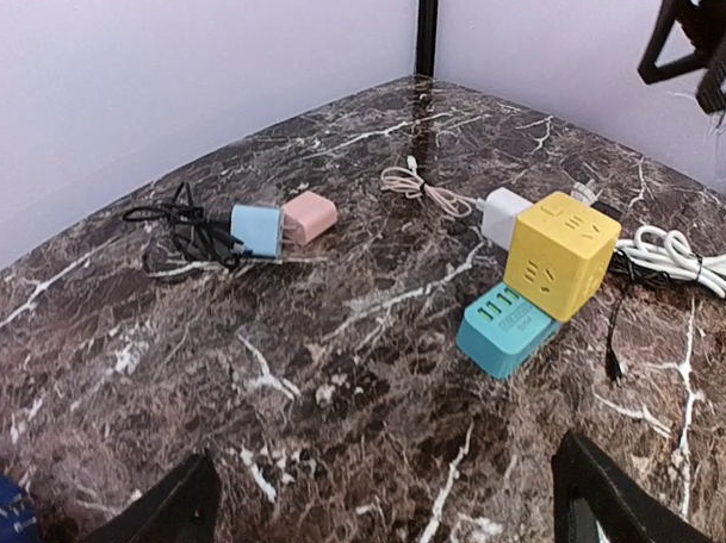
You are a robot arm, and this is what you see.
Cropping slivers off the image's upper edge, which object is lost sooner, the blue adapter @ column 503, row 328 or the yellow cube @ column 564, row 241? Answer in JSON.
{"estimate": "the yellow cube"}
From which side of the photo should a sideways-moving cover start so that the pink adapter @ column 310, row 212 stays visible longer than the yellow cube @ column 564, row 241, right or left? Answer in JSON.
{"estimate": "right"}
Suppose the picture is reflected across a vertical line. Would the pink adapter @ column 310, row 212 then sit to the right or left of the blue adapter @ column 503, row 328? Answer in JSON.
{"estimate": "right"}
